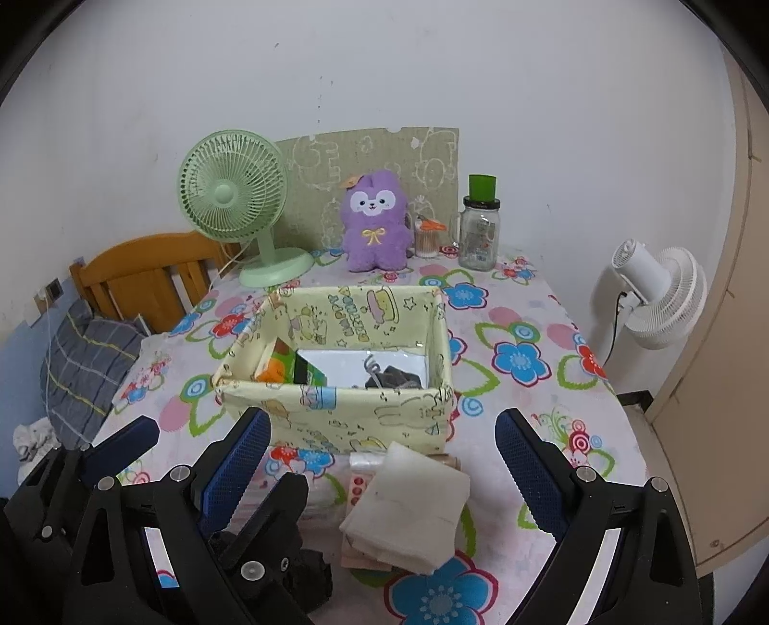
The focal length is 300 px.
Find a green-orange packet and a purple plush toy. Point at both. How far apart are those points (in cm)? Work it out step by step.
Green-orange packet: pixel (281, 368), depth ≈ 26.9 cm
Purple plush toy: pixel (378, 221), depth ≈ 54.0 cm
Difference across the image ≈ 25.7 cm
Depth difference = 54.0 − 26.9 = 27.1 cm
Distance = √(difference across the image² + depth difference²) = √(25.7² + 27.1²) = 37.3 cm
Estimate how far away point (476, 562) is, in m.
0.170
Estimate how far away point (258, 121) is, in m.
0.512
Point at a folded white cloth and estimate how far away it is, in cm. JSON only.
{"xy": [409, 509], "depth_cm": 16.7}
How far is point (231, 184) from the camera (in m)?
0.398
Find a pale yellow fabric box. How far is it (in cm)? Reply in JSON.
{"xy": [336, 418], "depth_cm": 21.6}
